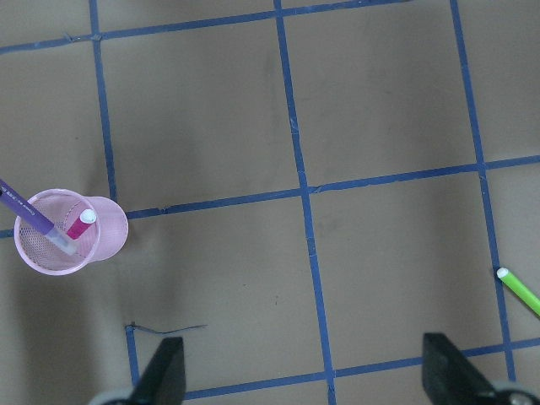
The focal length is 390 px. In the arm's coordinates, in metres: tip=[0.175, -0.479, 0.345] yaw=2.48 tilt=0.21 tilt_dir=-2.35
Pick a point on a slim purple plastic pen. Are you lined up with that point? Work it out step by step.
Slim purple plastic pen: at (25, 211)
Going straight down, the gripper lands at: (276, 273)
Gap right in the image ≈ -0.226 m
Gap up in the image ≈ 0.074 m
Image right, in the arm's axes = (cos(yaw), sin(yaw)) = (cos(2.48), sin(2.48)) = (-0.789, 0.614)
Image up, in the arm's axes = (-sin(yaw), cos(yaw)) = (-0.614, -0.789)
Move = gap right × image right + gap up × image up = -0.226 × (-0.789, 0.614) + 0.074 × (-0.614, -0.789) = (0.133, -0.197) m
Goal = tip + move = (0.175, -0.479) + (0.133, -0.197) = (0.308, -0.676) m
Length of the move = √(0.133² + (-0.197)²) = 0.238 m
Lined up (within 0.02 m)? 0.238 ≥ 0.02, so no
